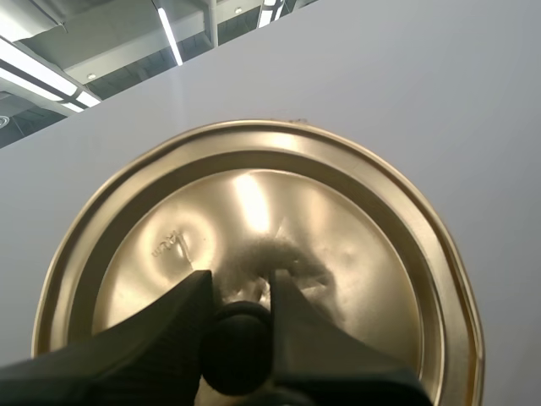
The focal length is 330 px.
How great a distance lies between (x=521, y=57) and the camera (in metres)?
0.289

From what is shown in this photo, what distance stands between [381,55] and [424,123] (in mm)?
72

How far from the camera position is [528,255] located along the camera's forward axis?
0.249 meters

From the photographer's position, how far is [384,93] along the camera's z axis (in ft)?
0.911

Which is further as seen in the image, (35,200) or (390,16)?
(390,16)

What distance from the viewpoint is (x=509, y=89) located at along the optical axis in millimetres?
282

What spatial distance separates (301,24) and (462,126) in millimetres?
165

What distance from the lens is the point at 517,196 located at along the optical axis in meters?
0.260

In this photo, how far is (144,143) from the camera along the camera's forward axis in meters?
0.255

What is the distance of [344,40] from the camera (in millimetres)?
288

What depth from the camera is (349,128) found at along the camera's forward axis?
0.880ft

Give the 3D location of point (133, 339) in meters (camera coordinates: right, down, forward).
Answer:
(-0.032, 0.031, 0.074)

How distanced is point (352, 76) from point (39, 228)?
274 mm

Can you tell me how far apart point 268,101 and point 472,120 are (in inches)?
6.78

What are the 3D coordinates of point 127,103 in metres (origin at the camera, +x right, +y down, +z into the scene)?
(-0.120, -0.079, 0.263)

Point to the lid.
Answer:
(355,255)

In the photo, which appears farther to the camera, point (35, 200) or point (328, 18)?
point (328, 18)
